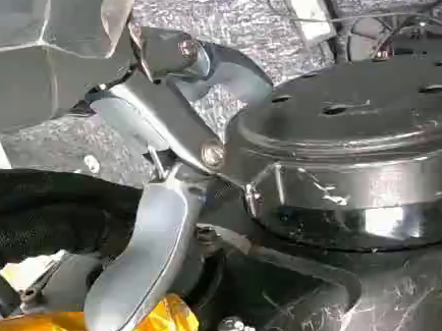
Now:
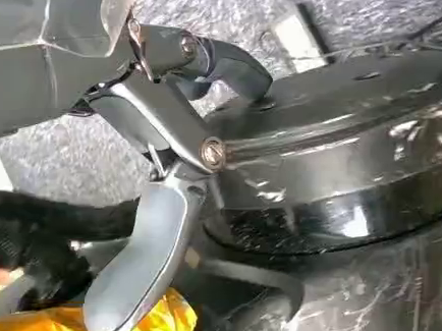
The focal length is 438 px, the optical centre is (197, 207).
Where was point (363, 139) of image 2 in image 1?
[432, 157]
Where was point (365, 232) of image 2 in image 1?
[415, 237]
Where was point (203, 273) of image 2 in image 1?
[257, 261]
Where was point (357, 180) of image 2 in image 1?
[421, 193]
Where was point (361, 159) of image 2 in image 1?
[428, 175]
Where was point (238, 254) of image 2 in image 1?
[292, 246]
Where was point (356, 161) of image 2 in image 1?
[424, 177]
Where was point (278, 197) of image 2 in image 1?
[342, 201]
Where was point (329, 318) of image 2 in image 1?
[380, 312]
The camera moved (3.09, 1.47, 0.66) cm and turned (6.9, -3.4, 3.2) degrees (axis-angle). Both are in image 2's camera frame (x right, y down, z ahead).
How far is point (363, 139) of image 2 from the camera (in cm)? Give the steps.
In image 1: (432, 157)
Lens distortion: small
With the camera's turn undone = (432, 157) rotated by (-6.9, 3.4, -3.2) degrees = (463, 195)
Shift in x = 463 - 363 = 100 px
Pixels from centre = 463 - 197 = 266 px
Depth = (focal length * move right - pixels from centre * move ahead) / shift = (438 * 3.09 - 266 * 0.66) / 100 = (1353.42 - 175.56) / 100 = 1177.86 / 100 = 11.8 cm
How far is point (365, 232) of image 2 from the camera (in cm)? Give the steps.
In image 1: (415, 237)
Lens distortion: small
With the camera's turn undone = (415, 237) rotated by (-6.9, 3.4, -3.2) degrees = (455, 279)
Shift in x = 455 - 365 = 90 px
Pixels from centre = 455 - 197 = 258 px
Depth = (focal length * move right - pixels from centre * move ahead) / shift = (438 * 3.09 - 258 * 0.66) / 90 = (1353.42 - 170.28) / 90 = 1183.14 / 90 = 13.1 cm
